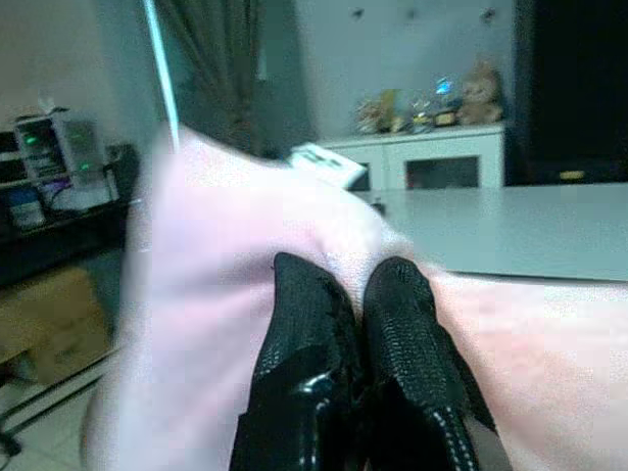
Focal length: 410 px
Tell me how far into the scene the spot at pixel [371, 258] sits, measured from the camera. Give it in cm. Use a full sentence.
In camera coordinates, the spot at pixel [371, 258] has a depth of 8.6 cm.
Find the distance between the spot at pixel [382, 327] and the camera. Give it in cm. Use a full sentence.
The spot at pixel [382, 327] sits 6.8 cm from the camera.
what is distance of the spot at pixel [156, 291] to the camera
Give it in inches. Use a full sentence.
From the viewpoint of this photo, the spot at pixel [156, 291] is 5.0 in away.
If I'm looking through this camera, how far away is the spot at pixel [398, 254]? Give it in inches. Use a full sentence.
Along the camera's viewing axis, the spot at pixel [398, 254] is 3.6 in out.
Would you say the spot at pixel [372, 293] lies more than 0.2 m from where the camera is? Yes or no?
no
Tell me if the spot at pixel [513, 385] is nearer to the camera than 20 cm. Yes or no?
yes
